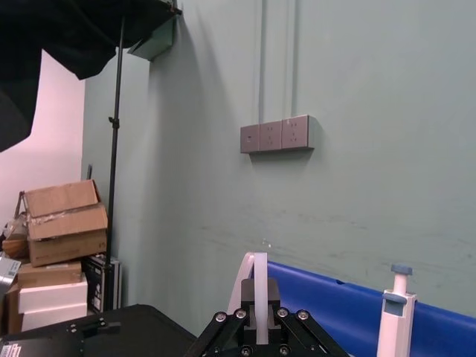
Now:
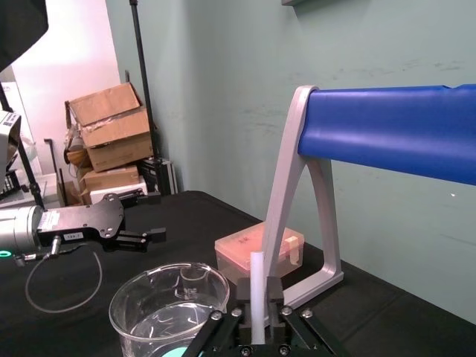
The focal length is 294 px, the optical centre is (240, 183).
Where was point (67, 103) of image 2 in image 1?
[22, 193]
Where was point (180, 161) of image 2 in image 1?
[129, 260]
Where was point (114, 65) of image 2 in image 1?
[79, 159]
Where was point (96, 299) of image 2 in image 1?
out of view
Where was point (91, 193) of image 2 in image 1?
[22, 290]
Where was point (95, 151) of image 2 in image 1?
[39, 244]
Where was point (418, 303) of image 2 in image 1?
out of view
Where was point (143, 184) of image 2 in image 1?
[84, 283]
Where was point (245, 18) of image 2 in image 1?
[210, 152]
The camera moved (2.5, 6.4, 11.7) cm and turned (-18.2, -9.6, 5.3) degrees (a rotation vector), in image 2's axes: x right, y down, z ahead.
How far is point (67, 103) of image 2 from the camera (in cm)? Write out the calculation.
Same point in image 1: (22, 193)
Lens distortion: small
Corrected for the turn = (22, 193) rotated by (18.2, 9.6, -5.3) degrees = (83, 118)
Shift in x = 83 - 67 = 16 px
Pixels from centre = 83 - 240 = -157 px
Depth = (focal length · move right - pixels from centre · move ahead) / shift = (294 · 2.5 - (-157) · 11.7) / 16 = (735 - (-1836.9)) / 16 = 2571.9 / 16 = 160.7 cm
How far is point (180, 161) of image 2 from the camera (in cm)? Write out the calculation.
Same point in image 1: (129, 260)
Lens distortion: small
Corrected for the turn = (129, 260) rotated by (18.2, 9.6, -5.3) degrees = (188, 170)
Shift in y = 170 - 161 = 9 px, too small to triangulate
Depth by eye ≈ 169.5 cm
